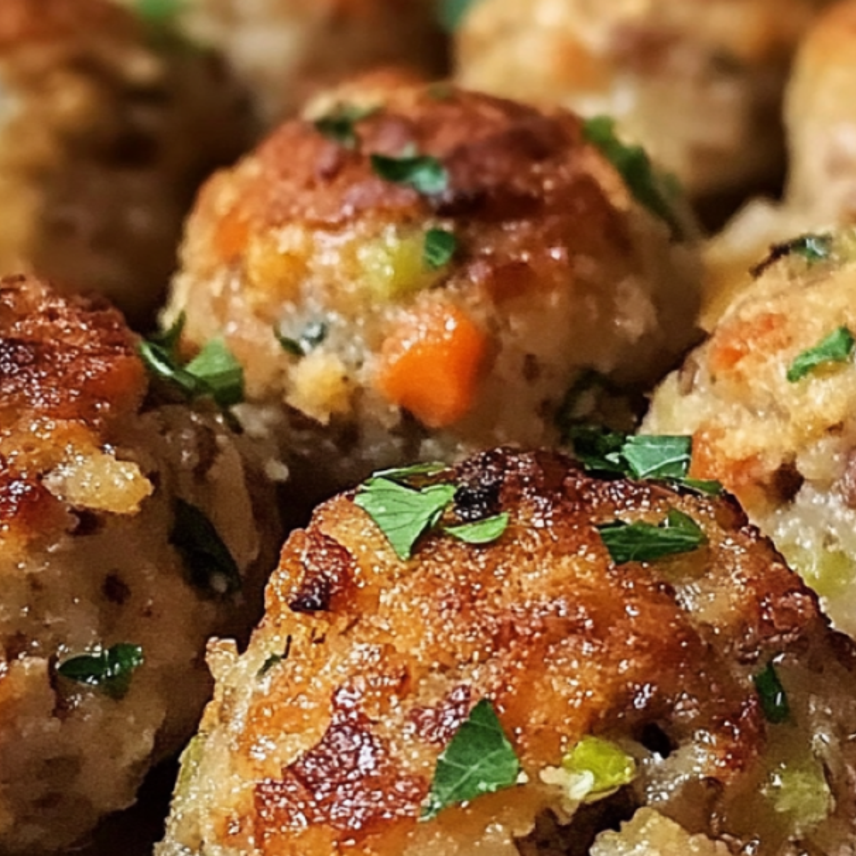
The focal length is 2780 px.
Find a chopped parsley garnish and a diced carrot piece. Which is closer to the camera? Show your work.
Chopped parsley garnish: at (634, 171), depth ≈ 27.1 cm
Diced carrot piece: at (434, 365), depth ≈ 24.5 cm
Depths: 24.5 < 27.1
Answer: diced carrot piece
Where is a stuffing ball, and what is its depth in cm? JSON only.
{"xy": [432, 276], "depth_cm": 25.0}
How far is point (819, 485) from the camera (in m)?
0.232
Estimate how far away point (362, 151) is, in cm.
26.2
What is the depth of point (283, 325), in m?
0.254
